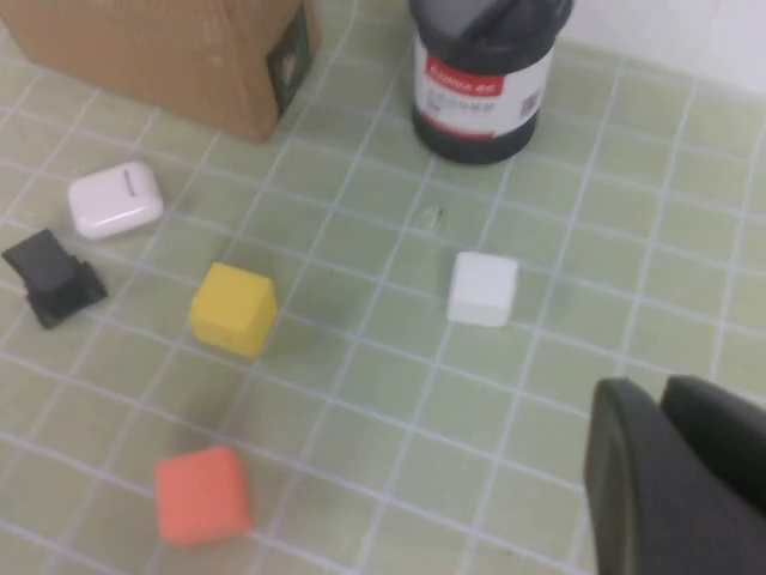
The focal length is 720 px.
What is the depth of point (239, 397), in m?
0.41
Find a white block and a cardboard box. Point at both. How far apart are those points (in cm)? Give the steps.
White block: at (482, 292), depth ≈ 41.5 cm
Cardboard box: at (222, 62), depth ≈ 42.3 cm
Gap across the image ≈ 20.3 cm
Depth gap = 42.3 − 41.5 = 0.8 cm
Distance = √(gap across the image² + depth gap²) = √(20.3² + 0.8²) = 20.3 cm
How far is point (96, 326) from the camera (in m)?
0.43
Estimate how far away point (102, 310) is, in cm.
43.3
